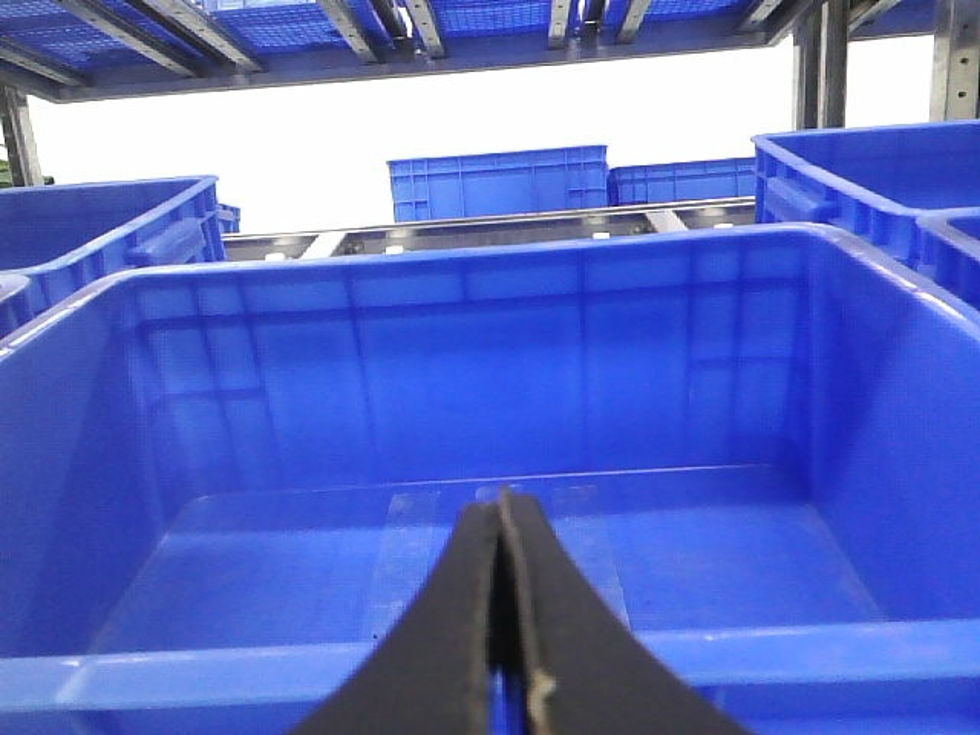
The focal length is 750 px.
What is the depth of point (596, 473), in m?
0.50
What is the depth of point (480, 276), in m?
0.45
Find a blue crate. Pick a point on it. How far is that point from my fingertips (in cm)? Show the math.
Where the fingertips would meet: pixel (504, 556), depth: about 11.7 cm
Blue crate: pixel (548, 179), depth: about 150.7 cm
Forward = object depth - fingertip depth = 150.7 - 11.7 = 139.0 cm
Right of the fingertips: about 12.4 cm
Down from the fingertips: about -37.2 cm
Distance = sqrt(forward^2 + right^2 + down^2) = sqrt(139.0^2 + 12.4^2 + (-37.2)^2) = 144.4 cm
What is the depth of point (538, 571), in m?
0.09
